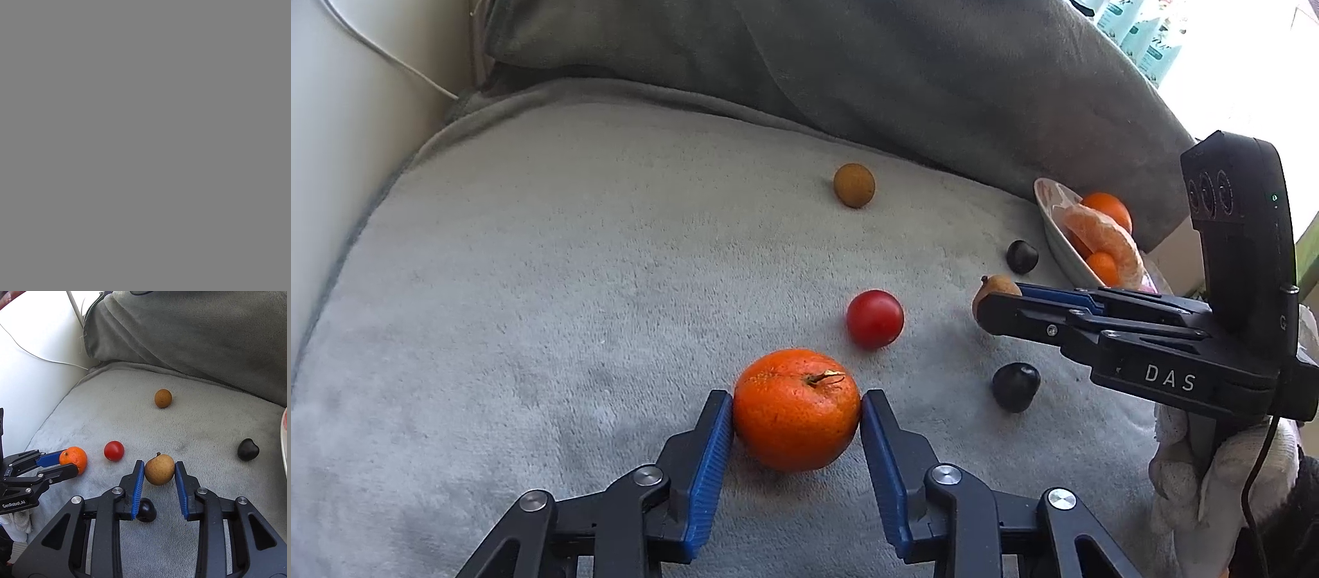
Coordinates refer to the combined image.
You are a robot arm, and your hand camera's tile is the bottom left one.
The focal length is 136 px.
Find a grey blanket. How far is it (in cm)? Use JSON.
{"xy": [201, 423], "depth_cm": 16.4}
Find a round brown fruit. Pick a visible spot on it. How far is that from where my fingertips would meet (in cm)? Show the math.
Where the fingertips would meet: at (159, 468), depth ~ 12.9 cm
Round brown fruit: at (163, 398), depth ~ 18.4 cm
Forward = object depth - fingertip depth = 18.4 - 12.9 = 5.5 cm
Right of the fingertips ~ 0.6 cm
Down from the fingertips ~ -8.1 cm
Distance = sqrt(forward**2 + right**2 + down**2) = sqrt(5.5**2 + 0.6**2 + (-8.1)**2) = 9.8 cm
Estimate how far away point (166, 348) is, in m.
0.20
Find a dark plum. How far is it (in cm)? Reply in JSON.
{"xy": [146, 510], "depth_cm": 10.2}
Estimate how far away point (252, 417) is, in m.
0.15
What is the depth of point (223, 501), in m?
0.07
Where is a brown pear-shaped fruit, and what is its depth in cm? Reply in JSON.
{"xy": [159, 470], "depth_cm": 10.8}
